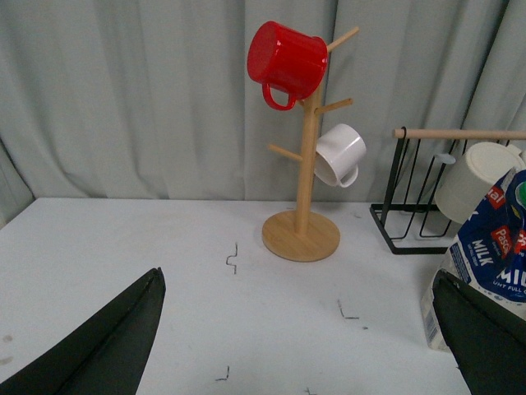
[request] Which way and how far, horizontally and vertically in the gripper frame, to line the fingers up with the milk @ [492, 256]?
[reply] right by 20.1 cm; down by 12.2 cm
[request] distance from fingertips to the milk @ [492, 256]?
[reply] 28.2 cm
